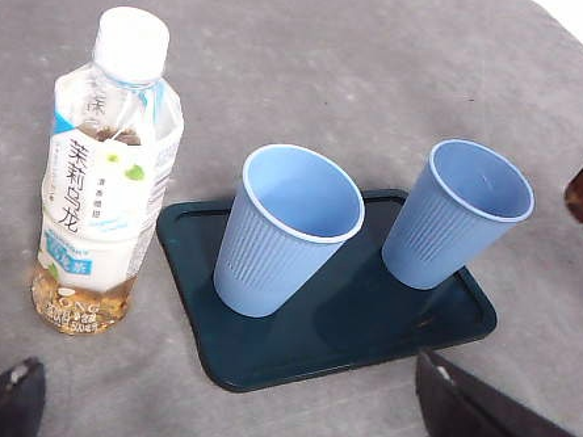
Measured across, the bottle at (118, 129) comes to 6 cm.
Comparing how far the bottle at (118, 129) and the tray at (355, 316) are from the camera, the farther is the tray.
